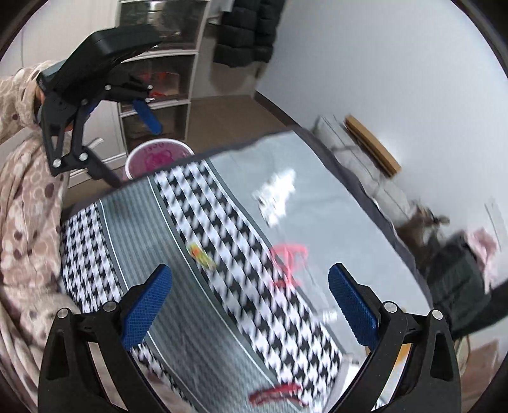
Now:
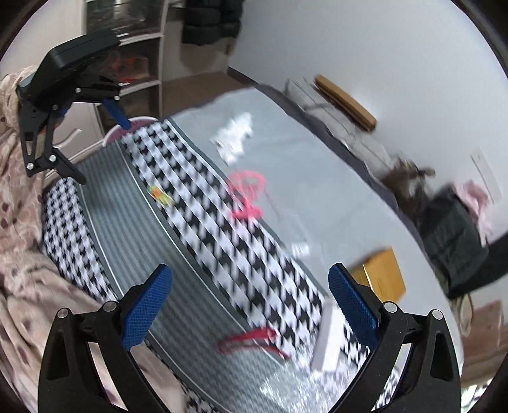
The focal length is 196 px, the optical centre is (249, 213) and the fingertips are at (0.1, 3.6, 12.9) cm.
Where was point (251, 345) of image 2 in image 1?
[277, 397]
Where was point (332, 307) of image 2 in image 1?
[349, 363]
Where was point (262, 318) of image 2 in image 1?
[289, 375]
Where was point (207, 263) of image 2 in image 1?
[247, 330]
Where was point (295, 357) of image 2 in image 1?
[312, 405]
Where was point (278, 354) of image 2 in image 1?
[298, 403]
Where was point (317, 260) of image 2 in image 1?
[341, 323]
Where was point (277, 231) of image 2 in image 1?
[312, 298]
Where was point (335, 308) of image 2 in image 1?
[351, 365]
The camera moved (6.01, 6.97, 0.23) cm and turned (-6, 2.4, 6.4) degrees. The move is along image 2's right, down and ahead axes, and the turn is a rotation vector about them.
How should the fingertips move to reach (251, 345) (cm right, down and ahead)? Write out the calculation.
Match in image 1: (277, 397)
Lens distortion: too large to triangulate
Depth ≈ 22.0 cm
Right of the camera ≈ 0.3 cm
Down from the camera ≈ 17.8 cm
Offset = (right, down, depth) - fingertips = (0.3, 17.8, 22.0) - (0.1, 3.6, 12.9) = (0.2, 14.2, 9.1) cm
Would the fingertips close on that exact spot? no
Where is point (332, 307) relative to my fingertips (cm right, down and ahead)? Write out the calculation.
Match in image 1: (349, 363)
Lens distortion: too large to triangulate
Depth ≈ 25.8 cm
Right of the camera ≈ 12.8 cm
Down from the camera ≈ 14.5 cm
Offset = (right, down, depth) - fingertips = (12.8, 14.5, 25.8) - (0.1, 3.6, 12.9) = (12.7, 10.9, 12.9) cm
Would the fingertips close on that exact spot? no
